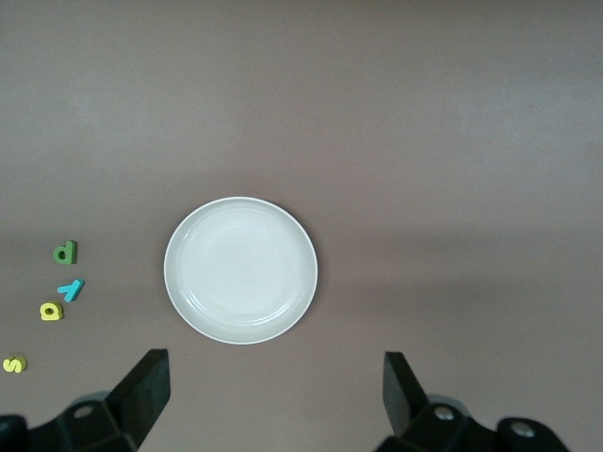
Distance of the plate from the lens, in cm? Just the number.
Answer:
49.1
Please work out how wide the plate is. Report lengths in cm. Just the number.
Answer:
19.7
